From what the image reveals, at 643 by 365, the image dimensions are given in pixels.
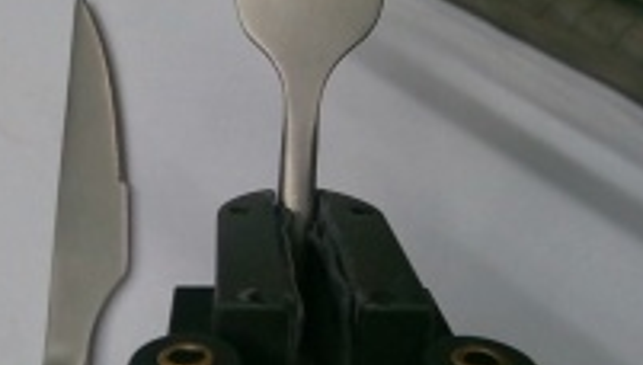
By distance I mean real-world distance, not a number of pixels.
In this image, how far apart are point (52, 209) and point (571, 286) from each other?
0.440 ft

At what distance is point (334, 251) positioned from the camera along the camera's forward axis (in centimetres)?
9.0

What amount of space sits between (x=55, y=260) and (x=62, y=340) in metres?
0.022

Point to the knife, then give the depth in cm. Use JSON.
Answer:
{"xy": [87, 209], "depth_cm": 18.4}

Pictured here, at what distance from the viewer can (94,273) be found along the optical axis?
6.94 inches

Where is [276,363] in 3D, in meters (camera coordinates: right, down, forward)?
(-0.005, 0.020, 0.077)

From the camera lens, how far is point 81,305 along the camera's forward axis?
173 mm

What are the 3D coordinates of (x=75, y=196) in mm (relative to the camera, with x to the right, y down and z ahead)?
(-69, 4, 187)

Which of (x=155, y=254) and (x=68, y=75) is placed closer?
(x=155, y=254)

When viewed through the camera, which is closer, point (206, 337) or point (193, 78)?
point (206, 337)

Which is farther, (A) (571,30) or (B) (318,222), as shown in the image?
(A) (571,30)

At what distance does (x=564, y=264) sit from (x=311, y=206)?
9.3 cm

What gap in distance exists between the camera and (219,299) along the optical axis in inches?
3.07

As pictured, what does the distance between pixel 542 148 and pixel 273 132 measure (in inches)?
2.69

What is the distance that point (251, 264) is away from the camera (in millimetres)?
85

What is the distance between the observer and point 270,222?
9.4cm

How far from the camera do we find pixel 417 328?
0.077m

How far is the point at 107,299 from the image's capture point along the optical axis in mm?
173
